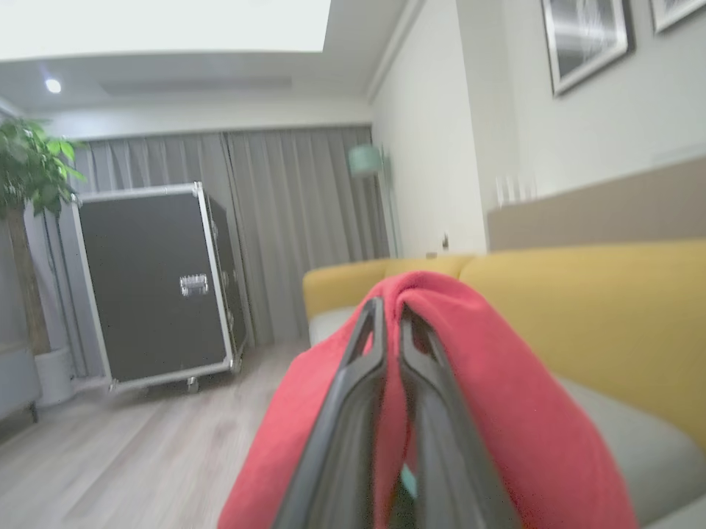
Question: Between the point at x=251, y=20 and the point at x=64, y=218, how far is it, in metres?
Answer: 2.253 m

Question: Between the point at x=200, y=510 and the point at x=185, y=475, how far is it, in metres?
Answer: 0.271 m

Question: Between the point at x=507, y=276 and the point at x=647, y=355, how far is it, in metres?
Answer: 0.571 m

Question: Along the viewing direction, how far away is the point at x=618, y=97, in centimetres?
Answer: 129.4 cm

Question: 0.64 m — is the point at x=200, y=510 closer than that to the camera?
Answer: no

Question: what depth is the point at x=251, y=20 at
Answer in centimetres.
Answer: 251.9 cm

